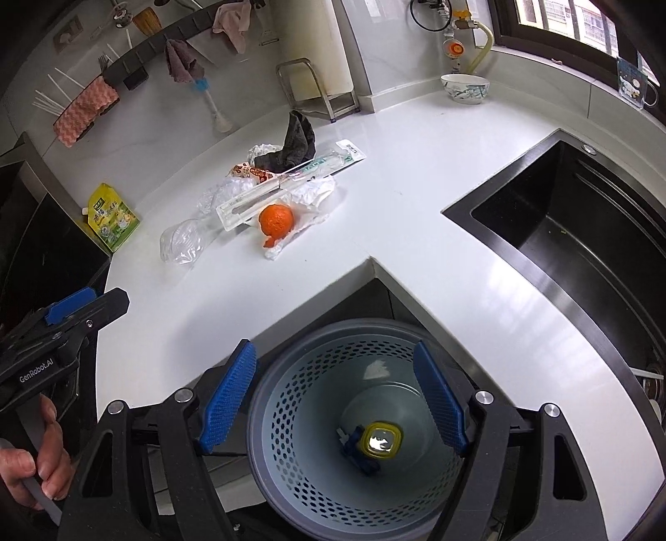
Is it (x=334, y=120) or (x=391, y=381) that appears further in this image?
(x=334, y=120)

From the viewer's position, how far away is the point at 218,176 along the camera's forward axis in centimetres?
50.3

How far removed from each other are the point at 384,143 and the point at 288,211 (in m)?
0.217

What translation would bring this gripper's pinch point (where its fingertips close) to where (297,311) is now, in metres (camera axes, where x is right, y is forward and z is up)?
(-0.037, 0.117, 0.010)

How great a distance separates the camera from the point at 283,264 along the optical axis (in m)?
0.280

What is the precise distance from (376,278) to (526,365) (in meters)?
0.179

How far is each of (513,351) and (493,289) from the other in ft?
0.190

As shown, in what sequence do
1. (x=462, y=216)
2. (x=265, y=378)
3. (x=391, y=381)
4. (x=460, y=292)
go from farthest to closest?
(x=391, y=381) → (x=265, y=378) → (x=462, y=216) → (x=460, y=292)

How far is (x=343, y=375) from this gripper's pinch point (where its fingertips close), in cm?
27.7

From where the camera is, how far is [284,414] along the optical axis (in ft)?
1.020

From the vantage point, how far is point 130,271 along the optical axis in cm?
41.3

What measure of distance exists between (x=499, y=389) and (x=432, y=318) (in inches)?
3.26

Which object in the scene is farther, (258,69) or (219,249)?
(258,69)

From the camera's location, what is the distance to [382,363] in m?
0.364

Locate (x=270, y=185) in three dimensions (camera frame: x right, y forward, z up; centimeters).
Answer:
(-9.5, 35.3, 14.6)

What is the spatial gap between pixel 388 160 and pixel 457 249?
19.2 cm

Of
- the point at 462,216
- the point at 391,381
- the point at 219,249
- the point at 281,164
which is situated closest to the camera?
the point at 462,216

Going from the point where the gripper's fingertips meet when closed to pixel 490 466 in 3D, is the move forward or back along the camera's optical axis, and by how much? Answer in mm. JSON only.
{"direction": "back", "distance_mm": 87}

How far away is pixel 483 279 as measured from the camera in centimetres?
20.1

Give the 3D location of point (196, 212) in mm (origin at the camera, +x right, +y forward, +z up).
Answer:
(-269, 434, 139)

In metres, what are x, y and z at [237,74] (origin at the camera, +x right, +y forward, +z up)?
(-0.250, 0.461, 0.543)

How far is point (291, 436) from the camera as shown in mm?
314

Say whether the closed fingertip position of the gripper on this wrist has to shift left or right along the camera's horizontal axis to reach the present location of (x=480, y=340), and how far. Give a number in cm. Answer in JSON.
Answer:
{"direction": "right", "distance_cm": 11.4}

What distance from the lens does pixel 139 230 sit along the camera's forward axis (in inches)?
20.58

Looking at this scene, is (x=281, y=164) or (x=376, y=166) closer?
(x=376, y=166)

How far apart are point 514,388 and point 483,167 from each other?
0.285 m

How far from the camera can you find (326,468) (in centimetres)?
33.6
